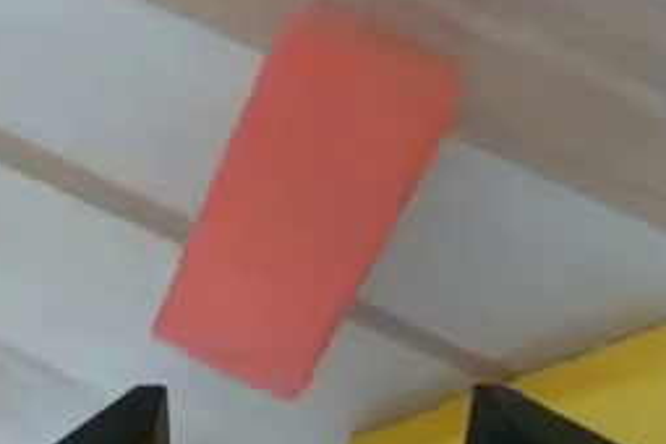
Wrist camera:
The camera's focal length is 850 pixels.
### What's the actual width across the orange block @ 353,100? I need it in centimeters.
3.0 cm

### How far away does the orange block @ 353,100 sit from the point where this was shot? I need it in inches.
5.0 in.

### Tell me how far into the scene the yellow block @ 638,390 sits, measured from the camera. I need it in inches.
Roughly 6.4 in.

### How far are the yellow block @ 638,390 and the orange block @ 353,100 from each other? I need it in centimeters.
My estimate is 8.5 cm.

